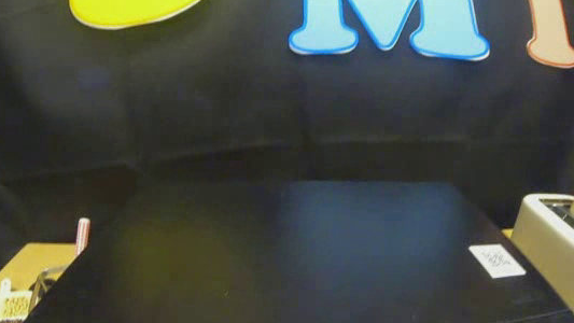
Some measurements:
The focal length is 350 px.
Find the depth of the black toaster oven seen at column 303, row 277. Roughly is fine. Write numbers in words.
eighteen centimetres
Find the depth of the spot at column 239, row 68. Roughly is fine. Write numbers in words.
fifty-four centimetres
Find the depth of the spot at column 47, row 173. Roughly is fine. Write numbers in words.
fifty-six centimetres
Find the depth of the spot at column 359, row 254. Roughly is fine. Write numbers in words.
twenty-one centimetres
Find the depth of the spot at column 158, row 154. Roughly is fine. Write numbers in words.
fifty-seven centimetres
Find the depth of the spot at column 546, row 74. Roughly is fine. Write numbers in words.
fifty-six centimetres
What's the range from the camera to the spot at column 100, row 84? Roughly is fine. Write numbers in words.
fifty-three centimetres
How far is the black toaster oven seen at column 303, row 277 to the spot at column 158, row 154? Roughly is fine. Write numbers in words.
forty-six centimetres
